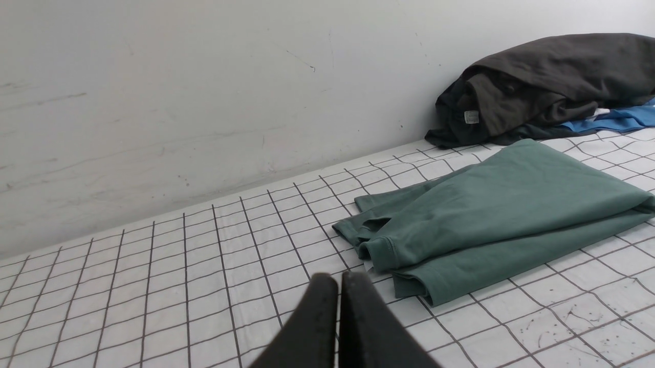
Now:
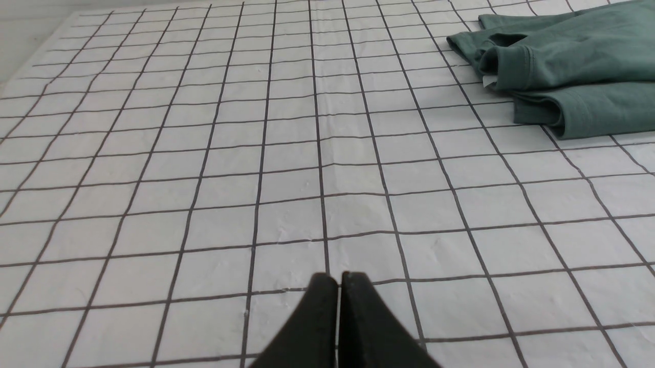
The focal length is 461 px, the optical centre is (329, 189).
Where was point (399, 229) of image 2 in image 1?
out of view
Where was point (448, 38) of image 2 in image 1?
[333, 226]
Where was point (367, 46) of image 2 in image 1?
[269, 246]
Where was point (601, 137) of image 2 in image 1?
[462, 297]
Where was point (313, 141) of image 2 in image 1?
[234, 358]
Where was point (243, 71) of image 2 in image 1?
[162, 297]
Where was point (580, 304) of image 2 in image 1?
out of view
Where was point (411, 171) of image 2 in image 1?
out of view
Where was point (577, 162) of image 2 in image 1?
[449, 326]
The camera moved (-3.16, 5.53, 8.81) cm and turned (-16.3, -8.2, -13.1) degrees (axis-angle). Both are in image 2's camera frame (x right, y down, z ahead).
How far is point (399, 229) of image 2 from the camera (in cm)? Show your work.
Match in image 1: out of view, so can't triangulate
Estimated depth: about 31.2 cm
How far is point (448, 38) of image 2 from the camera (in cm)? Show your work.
Match in image 1: (333, 226)
Lens distortion: small
Corrected for the turn = (333, 226) rotated by (16.3, 8.2, 13.1) degrees = (407, 102)
Parallax in y = 102 - 38 = 64 px
Pixels from centre = 102 - 189 = -87 px
Depth = (focal length * move down - pixels from centre * move ahead) / parallax = (461 * 5.53 - (-87) * 8.81) / 64 = (2549.33 - (-766.47)) / 64 = 3315.8 / 64 = 51.8 cm
